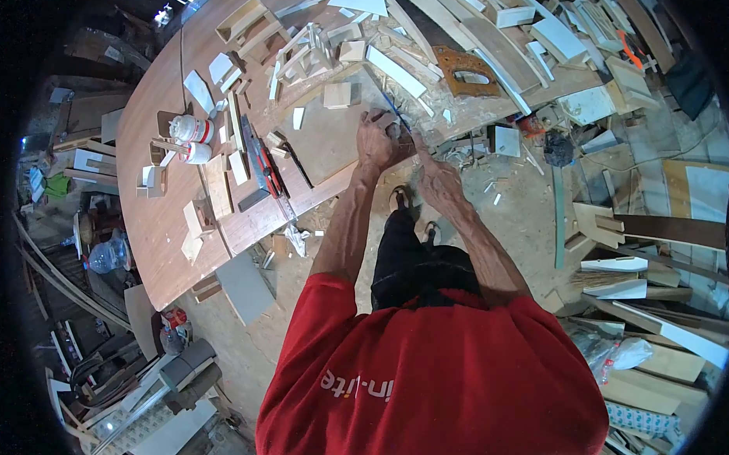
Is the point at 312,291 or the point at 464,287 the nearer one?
the point at 312,291

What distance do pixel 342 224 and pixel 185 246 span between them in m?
0.66

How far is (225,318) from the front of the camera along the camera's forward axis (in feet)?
5.63

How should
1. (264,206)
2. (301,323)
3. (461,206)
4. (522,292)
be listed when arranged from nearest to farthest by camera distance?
(301,323) → (522,292) → (461,206) → (264,206)

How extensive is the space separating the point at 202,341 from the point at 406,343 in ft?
8.04

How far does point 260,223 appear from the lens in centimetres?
58.8

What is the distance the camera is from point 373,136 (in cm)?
41.0

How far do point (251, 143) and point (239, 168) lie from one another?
7.5 centimetres

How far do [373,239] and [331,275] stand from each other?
0.94 meters

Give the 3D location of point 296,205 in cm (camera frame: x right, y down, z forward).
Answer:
(-16.4, -5.4, 56.1)

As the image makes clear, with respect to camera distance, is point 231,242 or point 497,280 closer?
point 497,280

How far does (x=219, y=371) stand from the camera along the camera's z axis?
179.7 centimetres

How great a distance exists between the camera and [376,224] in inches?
50.95

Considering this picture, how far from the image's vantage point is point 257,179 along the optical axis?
1.858 ft

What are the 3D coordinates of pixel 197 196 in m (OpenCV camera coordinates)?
(-0.543, -0.106, 0.634)

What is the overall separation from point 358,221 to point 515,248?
1156 mm

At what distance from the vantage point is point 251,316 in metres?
1.67

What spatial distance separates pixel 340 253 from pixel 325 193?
8.87 inches

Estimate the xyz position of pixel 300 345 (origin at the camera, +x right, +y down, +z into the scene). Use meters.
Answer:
(-0.072, 0.129, 0.234)

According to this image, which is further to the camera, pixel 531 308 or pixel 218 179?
pixel 218 179

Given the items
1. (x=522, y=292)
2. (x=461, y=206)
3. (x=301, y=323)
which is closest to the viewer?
(x=301, y=323)

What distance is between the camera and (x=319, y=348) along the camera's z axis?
0.759ft

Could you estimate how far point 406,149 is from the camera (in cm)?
48.7
